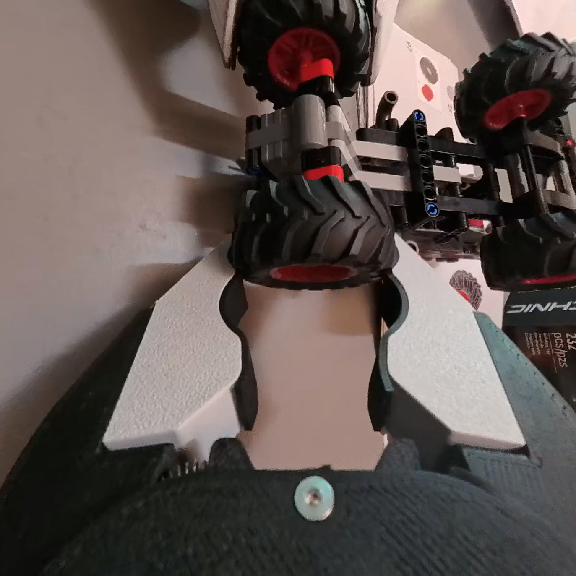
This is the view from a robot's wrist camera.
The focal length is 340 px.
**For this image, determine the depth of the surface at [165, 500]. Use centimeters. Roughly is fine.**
The depth is 5 cm.

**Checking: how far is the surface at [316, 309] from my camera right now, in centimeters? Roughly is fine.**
20 cm.

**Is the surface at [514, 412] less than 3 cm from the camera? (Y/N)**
N

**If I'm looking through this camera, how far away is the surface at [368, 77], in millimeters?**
About 141 mm from the camera.

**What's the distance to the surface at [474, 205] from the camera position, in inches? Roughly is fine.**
Its depth is about 6 in.

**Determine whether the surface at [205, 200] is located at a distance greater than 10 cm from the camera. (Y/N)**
Y

